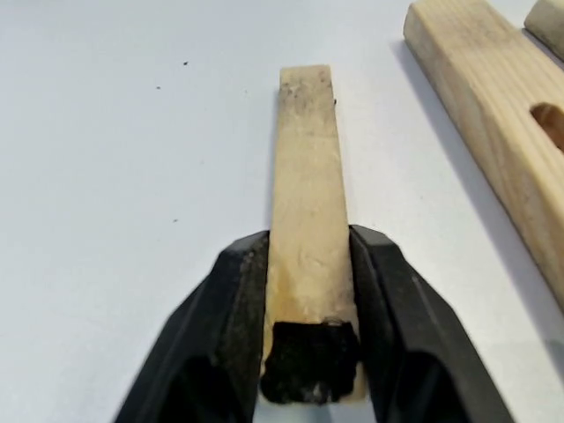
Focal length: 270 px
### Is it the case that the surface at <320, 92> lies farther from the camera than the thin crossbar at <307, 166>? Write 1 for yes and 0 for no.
1

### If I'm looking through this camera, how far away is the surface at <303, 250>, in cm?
~8.8 cm.

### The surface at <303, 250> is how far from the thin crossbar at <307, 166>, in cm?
~3.7 cm.

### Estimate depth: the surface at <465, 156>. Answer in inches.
~5.0 in.

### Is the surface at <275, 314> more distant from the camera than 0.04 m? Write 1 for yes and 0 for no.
1

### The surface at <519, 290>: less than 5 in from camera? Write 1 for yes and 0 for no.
1

